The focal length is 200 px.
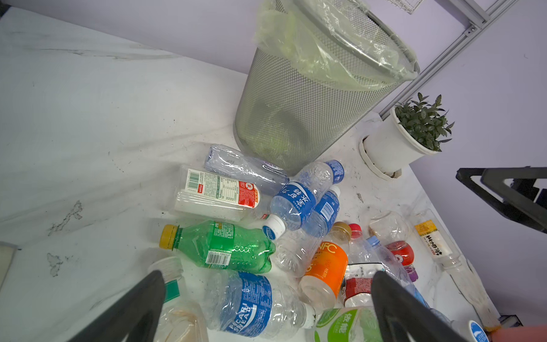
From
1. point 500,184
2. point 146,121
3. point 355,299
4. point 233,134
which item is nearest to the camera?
point 500,184

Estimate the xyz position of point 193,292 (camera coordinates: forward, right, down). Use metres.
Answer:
(0.290, -0.113, 0.159)

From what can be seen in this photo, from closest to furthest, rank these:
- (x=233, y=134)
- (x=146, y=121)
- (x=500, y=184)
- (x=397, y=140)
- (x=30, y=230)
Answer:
1. (x=500, y=184)
2. (x=30, y=230)
3. (x=146, y=121)
4. (x=233, y=134)
5. (x=397, y=140)

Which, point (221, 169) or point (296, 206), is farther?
point (221, 169)

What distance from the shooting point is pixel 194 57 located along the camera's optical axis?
0.566m

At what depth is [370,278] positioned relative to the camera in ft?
1.246

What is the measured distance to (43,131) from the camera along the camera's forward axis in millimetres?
304

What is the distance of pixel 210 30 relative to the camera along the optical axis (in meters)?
0.520

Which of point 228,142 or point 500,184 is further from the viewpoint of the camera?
point 228,142

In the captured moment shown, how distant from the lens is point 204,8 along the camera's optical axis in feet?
1.572

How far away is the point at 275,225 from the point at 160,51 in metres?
0.497

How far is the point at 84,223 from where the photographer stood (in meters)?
0.274

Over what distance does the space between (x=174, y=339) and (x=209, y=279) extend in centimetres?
8.8

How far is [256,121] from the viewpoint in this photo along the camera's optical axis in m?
0.384

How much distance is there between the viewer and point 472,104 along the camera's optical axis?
2.253 ft

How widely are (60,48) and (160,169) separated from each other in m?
0.310

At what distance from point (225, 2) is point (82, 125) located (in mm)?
395

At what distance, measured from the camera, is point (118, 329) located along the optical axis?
66 mm

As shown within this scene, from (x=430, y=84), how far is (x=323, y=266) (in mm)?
835

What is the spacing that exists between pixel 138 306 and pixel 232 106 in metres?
0.487

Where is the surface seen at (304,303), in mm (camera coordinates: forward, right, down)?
(328, 48, 194)

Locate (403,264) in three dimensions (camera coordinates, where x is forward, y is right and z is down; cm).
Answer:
(45.1, 27.8, 18.7)

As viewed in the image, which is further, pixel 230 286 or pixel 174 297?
pixel 230 286
